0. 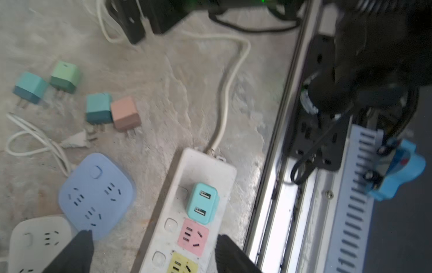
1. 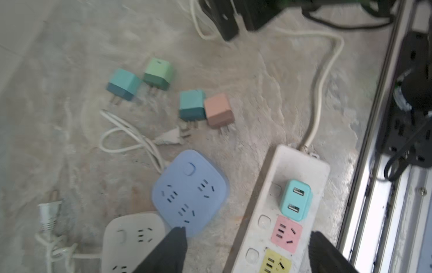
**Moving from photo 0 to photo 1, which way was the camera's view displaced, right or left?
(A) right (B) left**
(B)

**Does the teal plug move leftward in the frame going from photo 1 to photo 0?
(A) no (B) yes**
(B)

